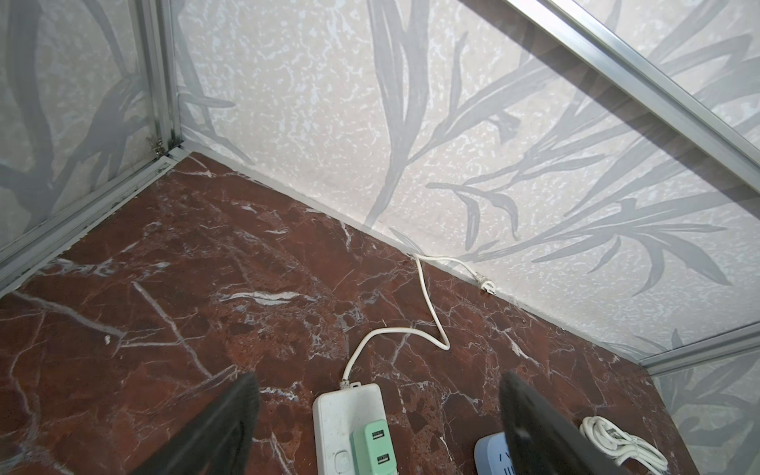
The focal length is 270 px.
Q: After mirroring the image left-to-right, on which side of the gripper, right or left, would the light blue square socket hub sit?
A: left
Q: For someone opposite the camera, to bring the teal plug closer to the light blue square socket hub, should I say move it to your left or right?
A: left
